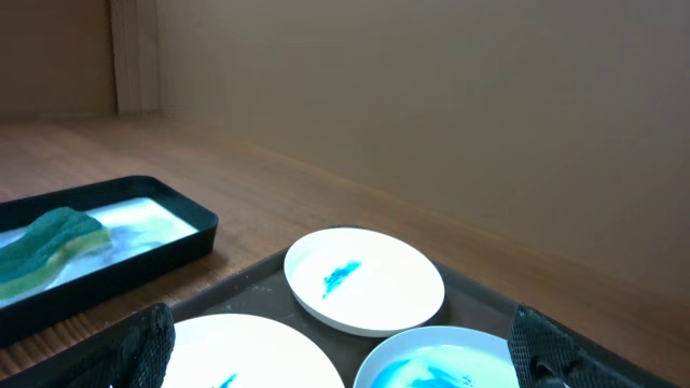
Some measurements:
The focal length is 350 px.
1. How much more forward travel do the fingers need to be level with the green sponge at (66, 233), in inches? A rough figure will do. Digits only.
10
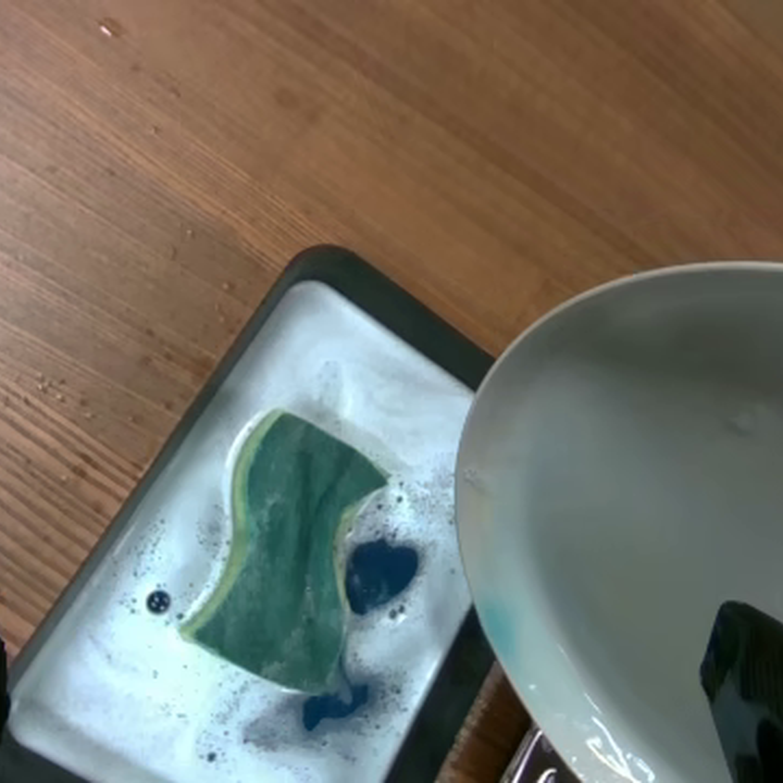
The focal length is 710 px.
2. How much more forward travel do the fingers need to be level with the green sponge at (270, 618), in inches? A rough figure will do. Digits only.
7
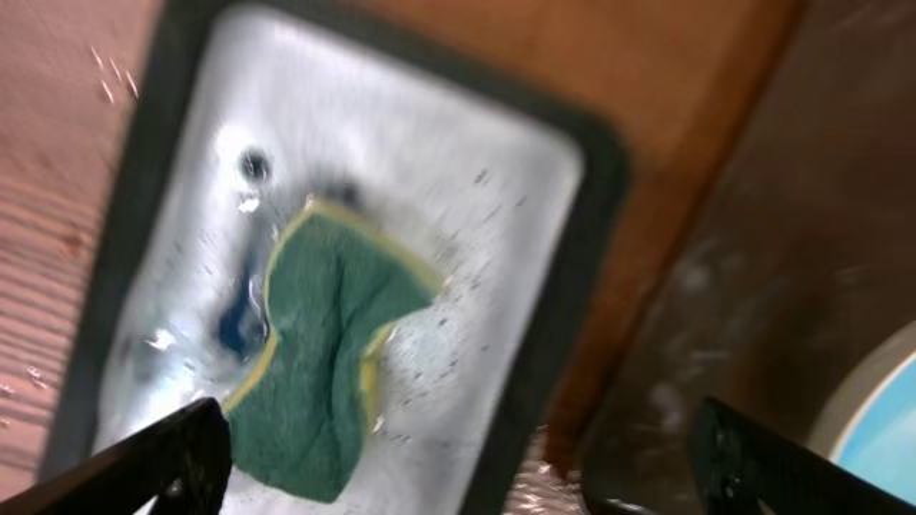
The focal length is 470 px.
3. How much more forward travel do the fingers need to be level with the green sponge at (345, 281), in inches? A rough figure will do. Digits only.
4
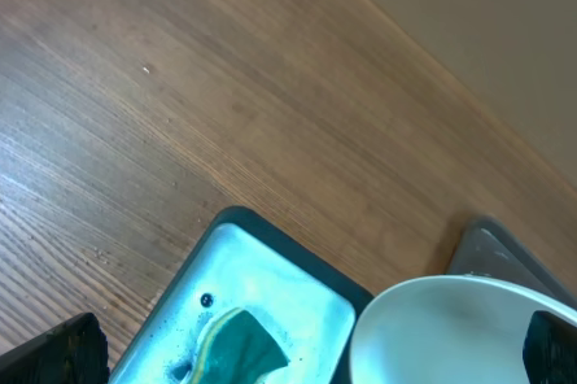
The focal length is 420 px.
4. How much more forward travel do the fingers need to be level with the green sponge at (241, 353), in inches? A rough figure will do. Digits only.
8
